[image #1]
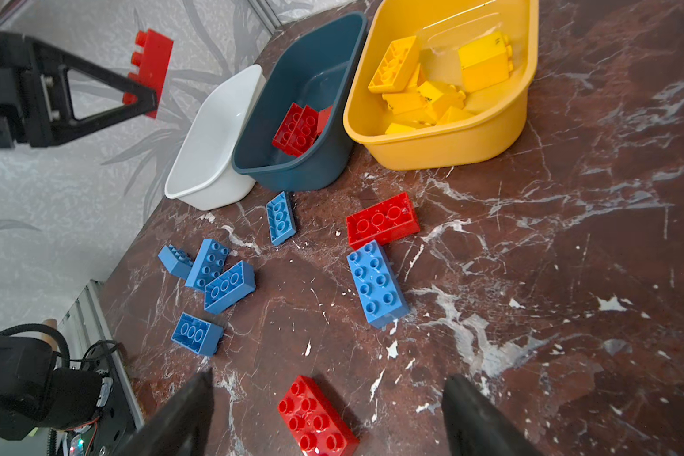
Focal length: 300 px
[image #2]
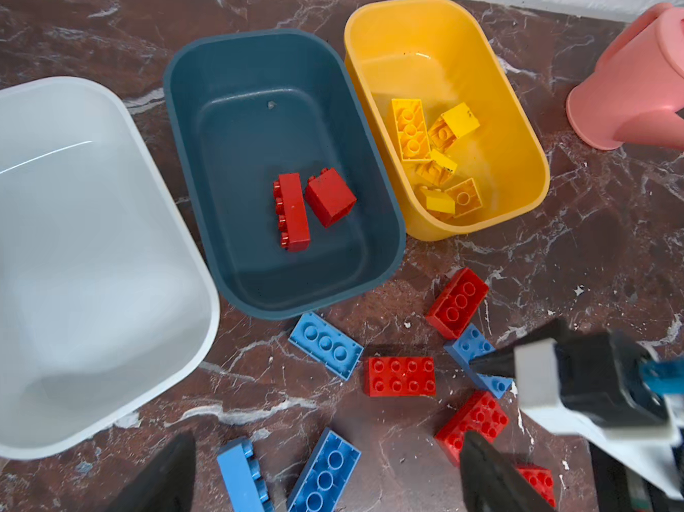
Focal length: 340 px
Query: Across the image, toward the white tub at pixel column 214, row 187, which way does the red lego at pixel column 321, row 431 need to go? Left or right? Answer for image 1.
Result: Left
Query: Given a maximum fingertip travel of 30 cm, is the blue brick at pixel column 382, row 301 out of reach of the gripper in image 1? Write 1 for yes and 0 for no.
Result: 0
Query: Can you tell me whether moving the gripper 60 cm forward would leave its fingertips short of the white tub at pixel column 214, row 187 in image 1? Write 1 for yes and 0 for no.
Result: 0
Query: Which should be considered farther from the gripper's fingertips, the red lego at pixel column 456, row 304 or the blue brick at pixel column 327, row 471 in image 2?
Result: The red lego
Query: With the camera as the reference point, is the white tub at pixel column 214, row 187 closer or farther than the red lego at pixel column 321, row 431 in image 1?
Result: Farther
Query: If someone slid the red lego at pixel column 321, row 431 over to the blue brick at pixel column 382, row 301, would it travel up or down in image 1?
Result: Up
